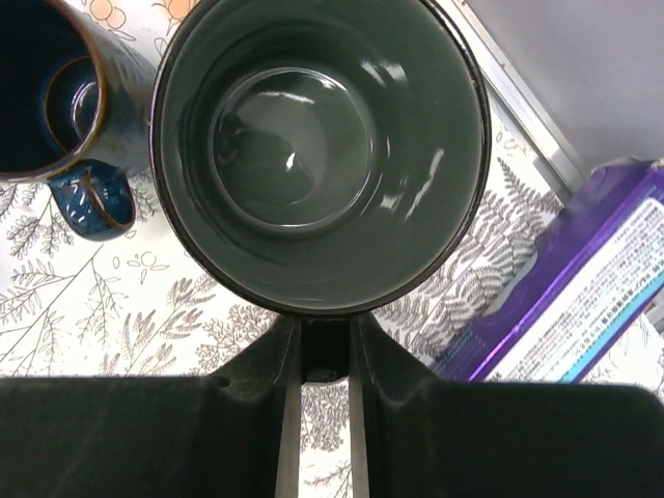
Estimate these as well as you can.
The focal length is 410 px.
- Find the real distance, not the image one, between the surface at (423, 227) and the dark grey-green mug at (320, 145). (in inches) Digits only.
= 2
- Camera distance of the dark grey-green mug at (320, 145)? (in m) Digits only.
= 0.14
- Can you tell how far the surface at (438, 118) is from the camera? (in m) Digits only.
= 0.12
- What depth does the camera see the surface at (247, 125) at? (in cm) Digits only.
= 14
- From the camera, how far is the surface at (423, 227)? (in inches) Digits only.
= 5
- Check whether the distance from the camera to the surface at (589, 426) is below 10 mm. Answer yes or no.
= No.
